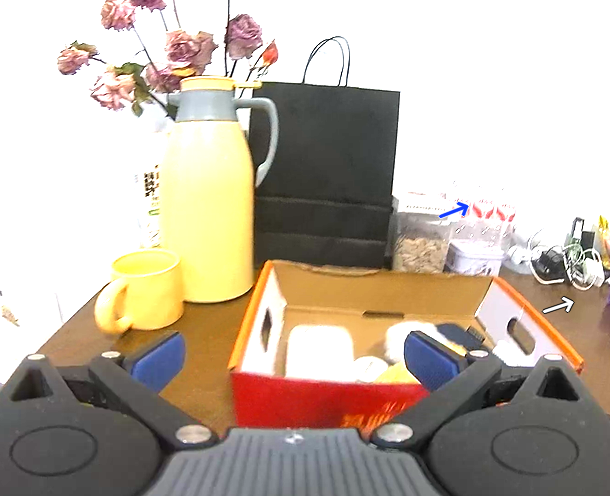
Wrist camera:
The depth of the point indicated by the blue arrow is 645 mm.
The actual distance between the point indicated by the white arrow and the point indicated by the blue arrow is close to 302 mm.
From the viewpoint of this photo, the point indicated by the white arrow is 528 mm away.
